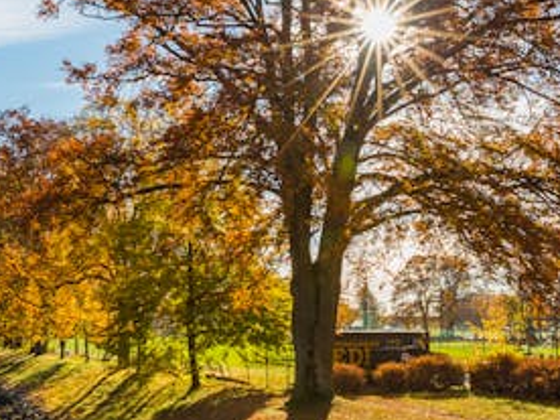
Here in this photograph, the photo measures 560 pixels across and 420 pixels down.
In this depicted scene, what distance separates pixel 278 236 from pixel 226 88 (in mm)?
4858

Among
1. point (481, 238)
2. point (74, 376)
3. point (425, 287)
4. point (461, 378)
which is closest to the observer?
point (481, 238)

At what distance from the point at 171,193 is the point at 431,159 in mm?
6847

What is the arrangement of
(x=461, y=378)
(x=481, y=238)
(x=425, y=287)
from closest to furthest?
1. (x=481, y=238)
2. (x=461, y=378)
3. (x=425, y=287)

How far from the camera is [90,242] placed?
35967 millimetres

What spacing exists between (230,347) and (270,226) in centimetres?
988

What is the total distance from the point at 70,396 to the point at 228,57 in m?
21.5

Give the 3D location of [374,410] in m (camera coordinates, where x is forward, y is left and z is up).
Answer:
(21.60, -2.28, -4.84)

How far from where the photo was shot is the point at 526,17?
65.5ft

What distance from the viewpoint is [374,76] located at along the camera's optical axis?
22078 mm

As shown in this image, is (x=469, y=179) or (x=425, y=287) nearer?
(x=469, y=179)

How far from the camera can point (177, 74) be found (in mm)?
20655

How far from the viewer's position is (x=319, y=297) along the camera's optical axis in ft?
75.3

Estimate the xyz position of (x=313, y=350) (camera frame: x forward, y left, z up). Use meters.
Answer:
(22.86, -0.85, -3.55)

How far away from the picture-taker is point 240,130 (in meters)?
20.6

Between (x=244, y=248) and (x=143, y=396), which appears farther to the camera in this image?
(x=143, y=396)

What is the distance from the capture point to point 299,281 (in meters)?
23.1

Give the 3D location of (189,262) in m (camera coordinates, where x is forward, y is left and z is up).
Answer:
(30.80, 3.01, -1.81)

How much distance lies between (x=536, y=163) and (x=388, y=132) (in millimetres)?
4208

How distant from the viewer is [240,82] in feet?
66.5

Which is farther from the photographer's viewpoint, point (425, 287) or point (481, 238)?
point (425, 287)

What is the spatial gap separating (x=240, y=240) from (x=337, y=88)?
4.47 m

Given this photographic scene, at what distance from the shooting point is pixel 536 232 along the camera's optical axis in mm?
18601
